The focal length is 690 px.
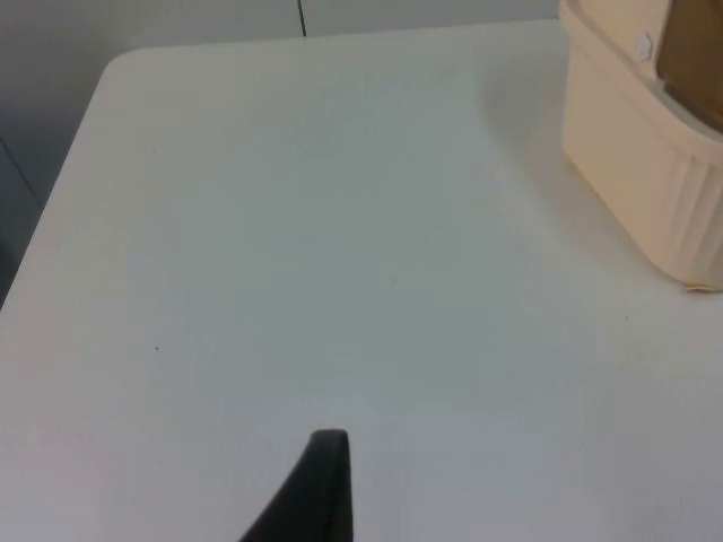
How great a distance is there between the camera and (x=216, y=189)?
589 mm

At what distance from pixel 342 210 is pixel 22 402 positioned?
26.7cm

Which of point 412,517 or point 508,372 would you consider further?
point 508,372

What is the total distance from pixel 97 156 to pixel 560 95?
427 millimetres

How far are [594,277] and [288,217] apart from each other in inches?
9.41

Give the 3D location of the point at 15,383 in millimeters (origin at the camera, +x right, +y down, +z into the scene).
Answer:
(-232, 66, 463)

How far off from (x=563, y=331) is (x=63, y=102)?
0.644 m

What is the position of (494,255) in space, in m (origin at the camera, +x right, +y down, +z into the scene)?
(0.095, -0.020, 0.514)

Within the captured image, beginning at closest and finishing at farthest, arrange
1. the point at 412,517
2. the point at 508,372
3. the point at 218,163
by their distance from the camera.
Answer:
1. the point at 412,517
2. the point at 508,372
3. the point at 218,163

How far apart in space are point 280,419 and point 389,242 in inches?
6.66

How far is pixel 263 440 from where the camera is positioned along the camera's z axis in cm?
42.1

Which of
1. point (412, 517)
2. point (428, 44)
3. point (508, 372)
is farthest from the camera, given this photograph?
point (428, 44)

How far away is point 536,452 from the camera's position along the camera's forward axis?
40.4cm

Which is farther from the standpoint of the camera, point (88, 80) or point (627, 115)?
point (88, 80)

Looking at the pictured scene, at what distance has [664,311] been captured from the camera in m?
0.471

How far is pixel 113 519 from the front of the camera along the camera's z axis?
393mm

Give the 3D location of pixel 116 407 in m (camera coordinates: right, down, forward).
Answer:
(-0.159, 0.079, 0.445)

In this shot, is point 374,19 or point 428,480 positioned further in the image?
point 374,19

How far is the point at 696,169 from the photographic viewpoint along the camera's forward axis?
1.371 ft

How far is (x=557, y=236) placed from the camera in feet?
1.719

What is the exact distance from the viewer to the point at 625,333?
0.460 m

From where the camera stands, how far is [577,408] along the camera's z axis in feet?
1.388

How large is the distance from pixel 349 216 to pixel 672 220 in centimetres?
23.5
